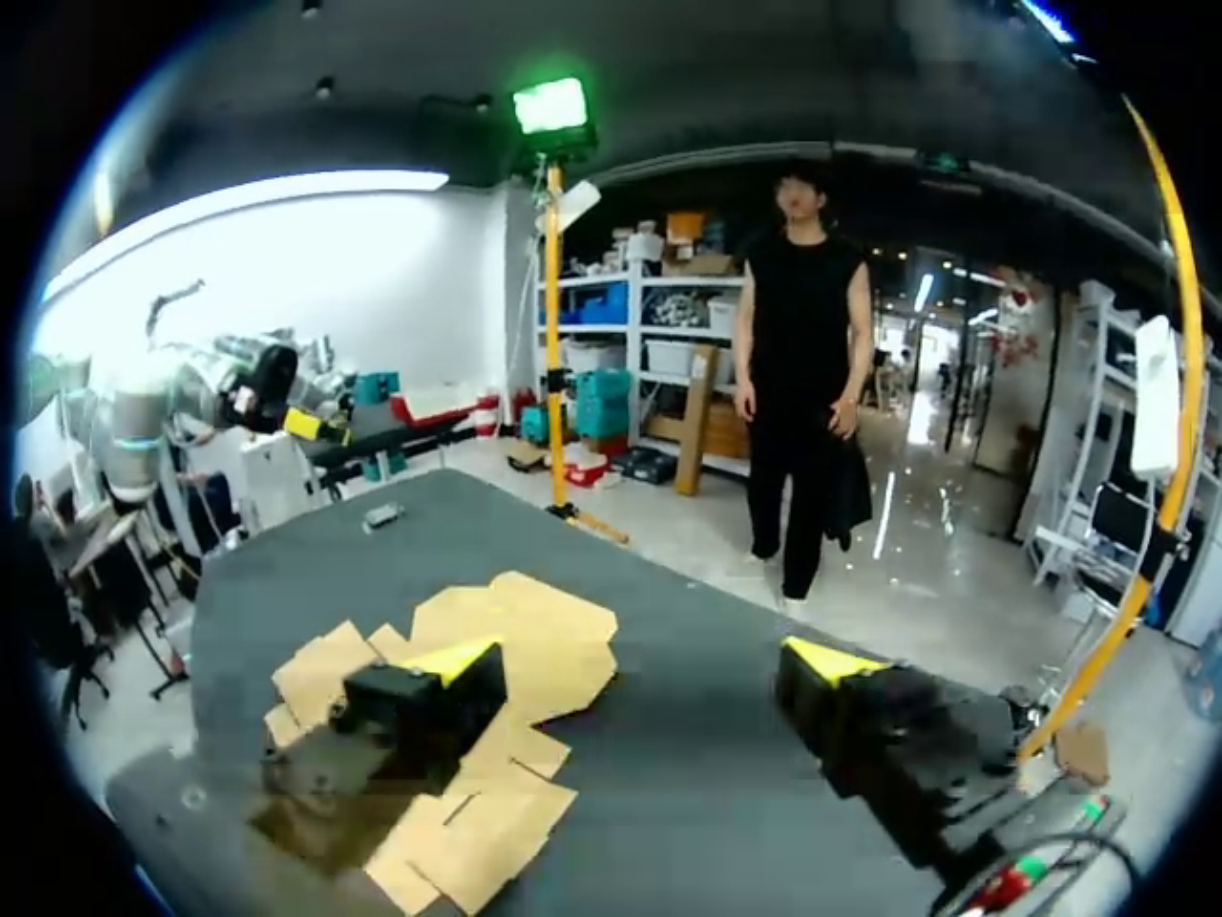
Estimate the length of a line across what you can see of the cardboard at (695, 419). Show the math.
Physical span ≈ 97.9 cm
Edges: (685, 493), (707, 344)
Apparent span = √((707 - 685)² + (493 - 344)²) = 151 px
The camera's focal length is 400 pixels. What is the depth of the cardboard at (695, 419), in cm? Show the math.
Depth = focal length × physical span / apparent span = 400 × 97.9 / 151 = 259.3 cm
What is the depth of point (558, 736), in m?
0.308
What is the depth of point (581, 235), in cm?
345.0
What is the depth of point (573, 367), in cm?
315.0
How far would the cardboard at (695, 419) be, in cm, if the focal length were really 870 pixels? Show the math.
Depth = focal length × physical span / apparent span = 870 × 97.9 / 151 = 564.1 cm
